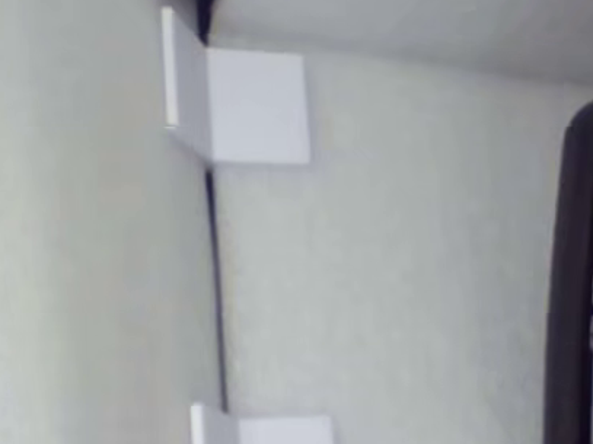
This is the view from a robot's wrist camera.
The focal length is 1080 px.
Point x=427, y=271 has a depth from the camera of 68.9 cm.
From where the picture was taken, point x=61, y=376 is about 47.4 cm away.
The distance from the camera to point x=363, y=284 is 67.2 cm.
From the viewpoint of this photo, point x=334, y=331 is 65.3 cm away.
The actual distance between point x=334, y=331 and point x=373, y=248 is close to 6.4 cm.
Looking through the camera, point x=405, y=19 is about 69.2 cm away.
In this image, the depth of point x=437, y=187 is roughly 71.5 cm.
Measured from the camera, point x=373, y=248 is 68.3 cm away.
